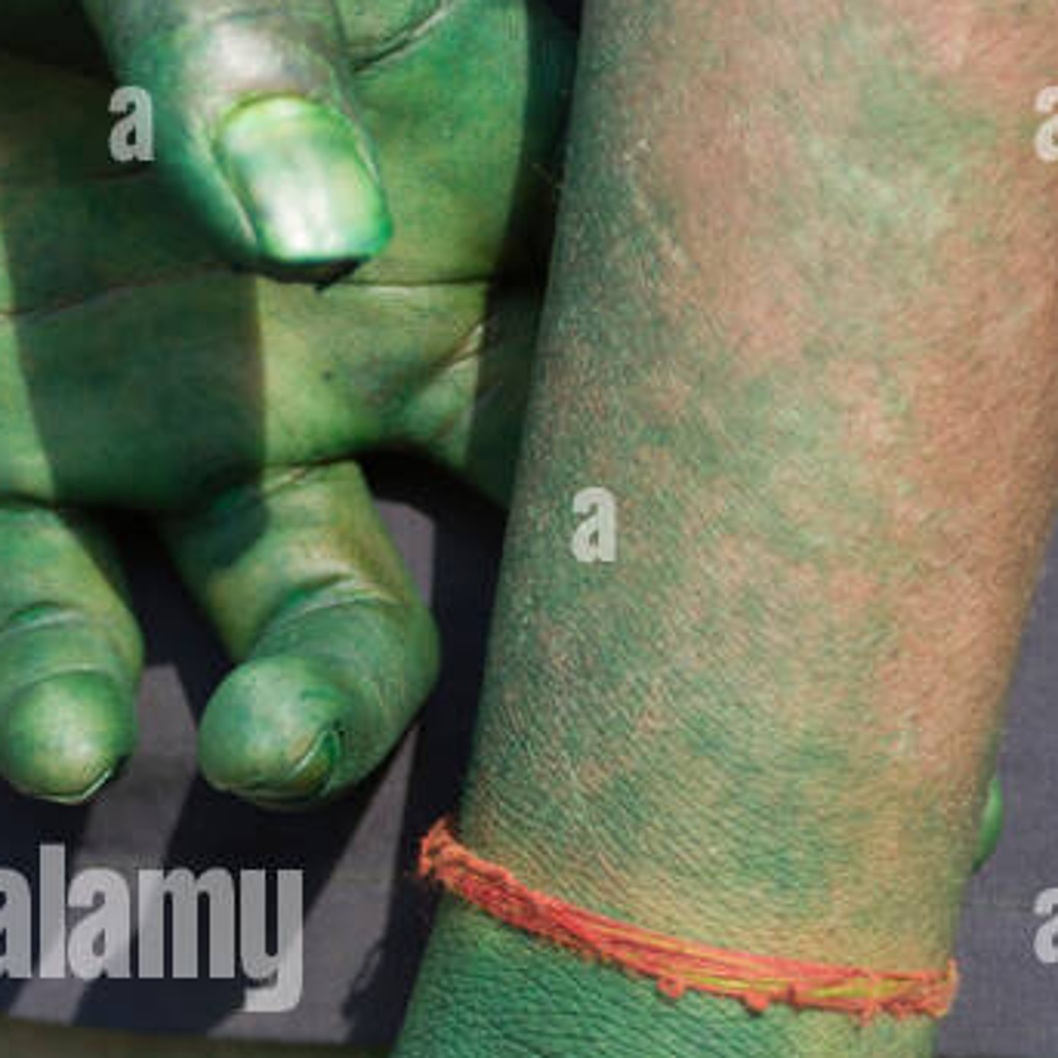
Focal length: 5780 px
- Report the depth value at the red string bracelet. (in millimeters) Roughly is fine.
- 658 mm
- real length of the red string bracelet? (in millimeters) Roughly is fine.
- 62 mm
